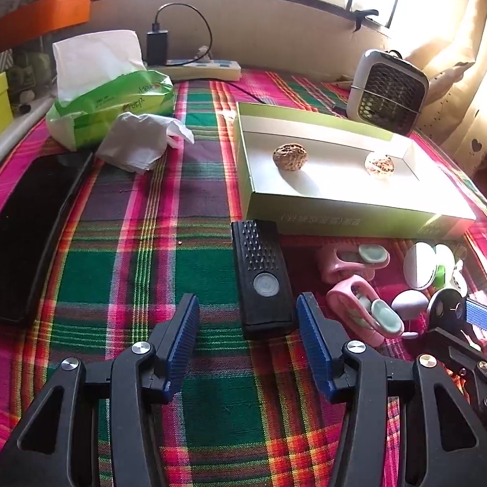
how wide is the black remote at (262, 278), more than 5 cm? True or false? false
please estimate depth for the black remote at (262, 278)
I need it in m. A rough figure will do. 0.12 m
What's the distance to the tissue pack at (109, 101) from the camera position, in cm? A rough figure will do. 20 cm
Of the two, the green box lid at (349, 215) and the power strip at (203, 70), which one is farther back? the power strip
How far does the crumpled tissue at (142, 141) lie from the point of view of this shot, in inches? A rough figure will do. 7 in
